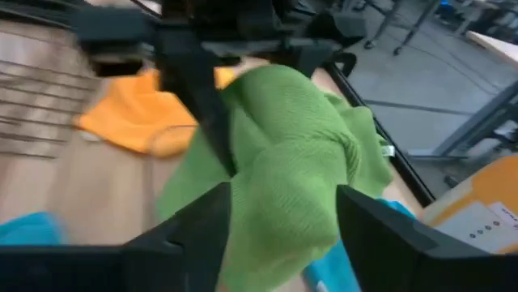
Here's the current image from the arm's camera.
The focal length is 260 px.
Give the along-axis distance from the fingertip plane to the green towel at (x=306, y=143).
=> 1.0 in more.
hand lined up w/ the green towel at (x=306, y=143) to within 2 in? Yes or no?
=> yes
lateral/vertical alignment correction for the blue towel at (x=328, y=274)
=> Approximately 2.3 in to the right and 6.5 in down.
Tell me if the orange-yellow towel at (x=137, y=110) is further right than the fingers. Yes or no?
=> no
Along the gripper's forward direction, how far do the fingertips have left to the blue towel at (x=328, y=274)?
=> 4.5 in from the fingertips.
Along the approach direction, how far must the gripper still advance to reach the orange-yellow towel at (x=137, y=110)?
=> About 9.8 in.
